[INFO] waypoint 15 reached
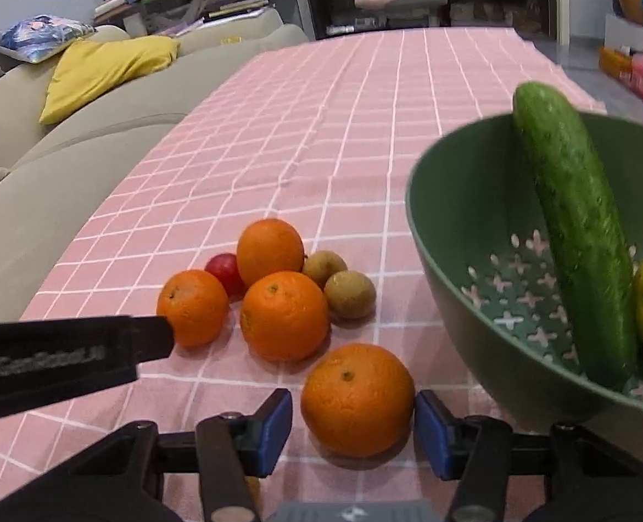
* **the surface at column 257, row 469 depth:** 9.0 cm
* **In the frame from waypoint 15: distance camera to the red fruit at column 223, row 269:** 24.0 cm
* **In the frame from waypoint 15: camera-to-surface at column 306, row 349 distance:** 19.5 cm
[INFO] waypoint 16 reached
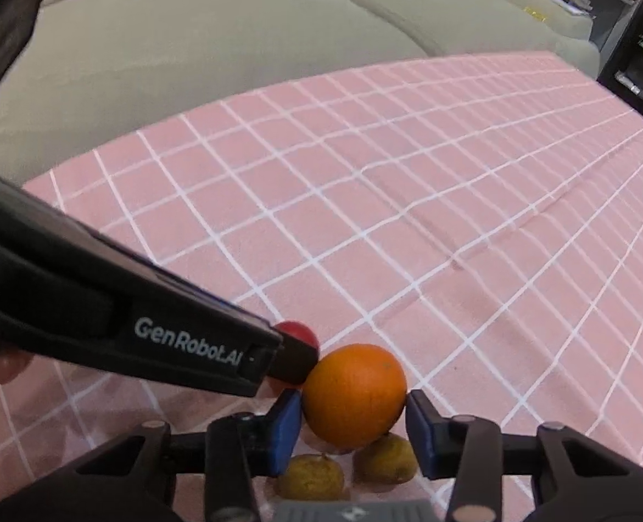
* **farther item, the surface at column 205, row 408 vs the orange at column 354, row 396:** the surface at column 205, row 408
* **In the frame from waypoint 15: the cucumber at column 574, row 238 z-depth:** 15.6 cm
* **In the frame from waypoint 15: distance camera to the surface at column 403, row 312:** 21.7 cm
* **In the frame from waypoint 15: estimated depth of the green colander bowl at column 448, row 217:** 18.8 cm
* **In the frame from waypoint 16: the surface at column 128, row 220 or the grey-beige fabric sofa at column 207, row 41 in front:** the surface at column 128, row 220
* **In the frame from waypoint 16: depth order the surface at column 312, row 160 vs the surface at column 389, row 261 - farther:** the surface at column 312, row 160
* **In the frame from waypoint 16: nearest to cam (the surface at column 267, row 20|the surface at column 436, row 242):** the surface at column 436, row 242
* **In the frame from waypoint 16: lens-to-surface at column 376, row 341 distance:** 21.1 cm
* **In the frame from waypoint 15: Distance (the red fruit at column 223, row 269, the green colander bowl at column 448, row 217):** 13.1 cm
